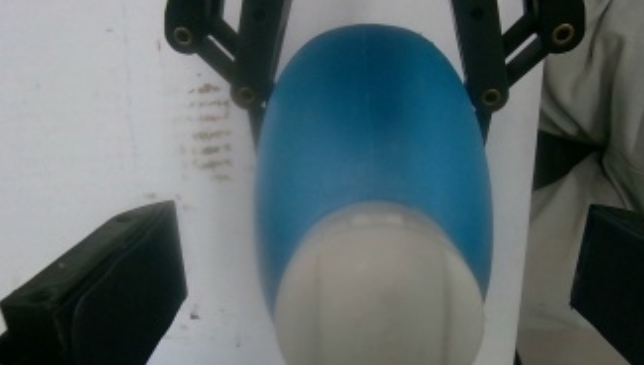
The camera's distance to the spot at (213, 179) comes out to 0.331 meters.
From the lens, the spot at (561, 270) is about 0.432 meters away.
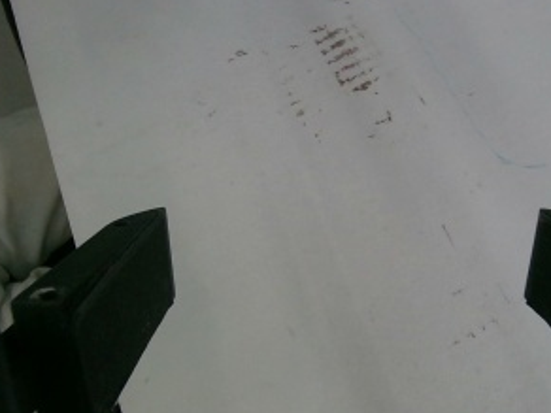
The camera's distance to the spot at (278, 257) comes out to 0.279 meters.
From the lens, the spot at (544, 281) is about 0.085 meters away.
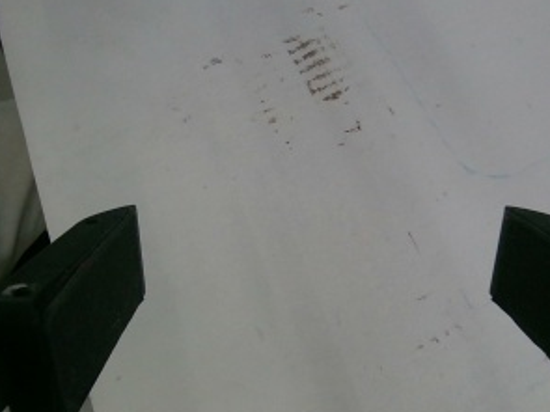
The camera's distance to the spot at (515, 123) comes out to 0.318 meters.
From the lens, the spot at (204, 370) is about 0.261 meters away.
